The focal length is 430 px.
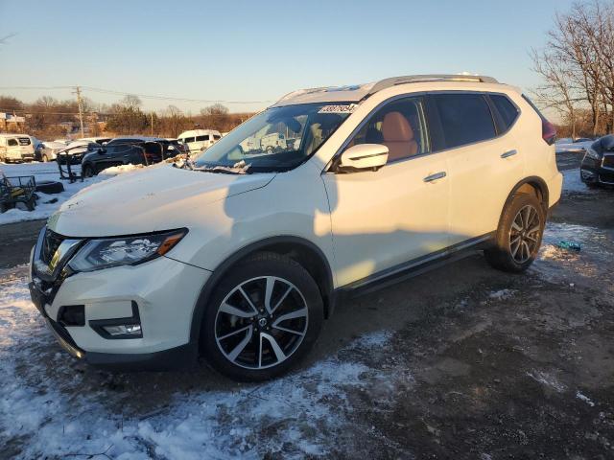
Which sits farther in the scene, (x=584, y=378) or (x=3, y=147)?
(x=3, y=147)

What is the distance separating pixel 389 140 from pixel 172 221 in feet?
5.74

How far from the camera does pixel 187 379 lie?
273 cm

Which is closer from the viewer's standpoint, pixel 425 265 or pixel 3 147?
pixel 425 265

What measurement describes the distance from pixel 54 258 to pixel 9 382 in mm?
983

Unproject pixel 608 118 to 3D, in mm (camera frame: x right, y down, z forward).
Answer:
(17241, -6387, 24500)

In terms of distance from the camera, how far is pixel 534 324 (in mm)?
3395

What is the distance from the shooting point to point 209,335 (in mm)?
2393

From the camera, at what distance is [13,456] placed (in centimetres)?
209

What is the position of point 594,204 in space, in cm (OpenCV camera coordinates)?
(524, -46, 781)

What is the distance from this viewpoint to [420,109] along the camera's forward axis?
346cm

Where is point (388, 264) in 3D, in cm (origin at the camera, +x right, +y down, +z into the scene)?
(60, 26, 316)

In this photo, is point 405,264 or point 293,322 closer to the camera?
point 293,322

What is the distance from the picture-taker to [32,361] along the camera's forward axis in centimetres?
293

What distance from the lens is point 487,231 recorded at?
12.9ft

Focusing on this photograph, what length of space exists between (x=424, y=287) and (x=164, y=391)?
2.59m

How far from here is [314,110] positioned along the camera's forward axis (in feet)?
11.1

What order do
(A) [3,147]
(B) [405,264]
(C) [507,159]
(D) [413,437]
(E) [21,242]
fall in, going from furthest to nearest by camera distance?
(A) [3,147], (E) [21,242], (C) [507,159], (B) [405,264], (D) [413,437]

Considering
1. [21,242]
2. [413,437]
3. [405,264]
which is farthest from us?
[21,242]

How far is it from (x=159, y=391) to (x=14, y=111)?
273 feet

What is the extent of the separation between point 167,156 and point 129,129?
127ft

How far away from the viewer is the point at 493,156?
12.5 feet

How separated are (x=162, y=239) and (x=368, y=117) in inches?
67.4
